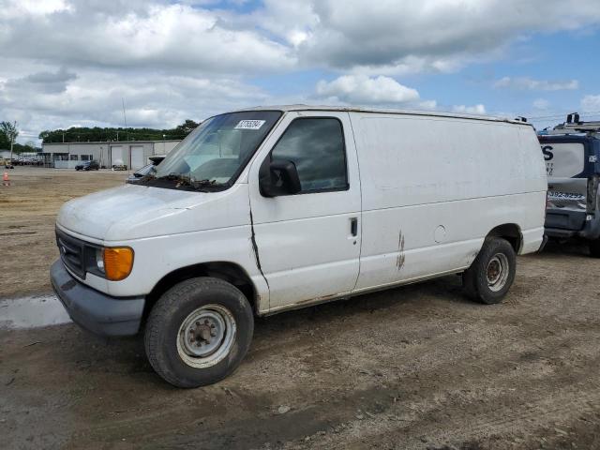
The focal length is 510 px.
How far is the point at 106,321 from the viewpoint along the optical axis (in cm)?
349

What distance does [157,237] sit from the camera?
3.54m

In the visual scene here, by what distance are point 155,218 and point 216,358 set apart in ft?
3.92

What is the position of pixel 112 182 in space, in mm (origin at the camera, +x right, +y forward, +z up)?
(-13483, 36719, 3060)

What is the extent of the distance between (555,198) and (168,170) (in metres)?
6.94

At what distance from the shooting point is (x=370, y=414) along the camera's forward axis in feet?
11.5

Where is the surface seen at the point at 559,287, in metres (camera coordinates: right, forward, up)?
(3.52, 6.95, -0.85)

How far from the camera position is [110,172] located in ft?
229

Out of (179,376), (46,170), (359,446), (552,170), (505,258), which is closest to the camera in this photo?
(359,446)

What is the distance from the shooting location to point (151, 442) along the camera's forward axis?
10.5ft

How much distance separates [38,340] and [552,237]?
807 cm

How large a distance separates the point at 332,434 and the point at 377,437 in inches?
11.2

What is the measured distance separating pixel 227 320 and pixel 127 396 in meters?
0.90

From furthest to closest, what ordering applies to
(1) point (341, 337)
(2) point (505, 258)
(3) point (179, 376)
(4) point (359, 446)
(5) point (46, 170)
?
(5) point (46, 170) > (2) point (505, 258) > (1) point (341, 337) > (3) point (179, 376) > (4) point (359, 446)

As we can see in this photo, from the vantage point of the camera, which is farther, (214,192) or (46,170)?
(46,170)

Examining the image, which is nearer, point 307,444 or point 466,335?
point 307,444

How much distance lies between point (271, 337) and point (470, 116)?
3.21 m

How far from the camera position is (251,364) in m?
4.32

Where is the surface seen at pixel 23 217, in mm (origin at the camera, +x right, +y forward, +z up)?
(-7324, 13578, 187)

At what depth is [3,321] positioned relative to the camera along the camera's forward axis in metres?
5.29

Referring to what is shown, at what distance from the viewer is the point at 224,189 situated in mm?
3871

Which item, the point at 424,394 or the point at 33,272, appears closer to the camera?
the point at 424,394

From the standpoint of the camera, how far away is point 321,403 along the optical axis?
12.0ft
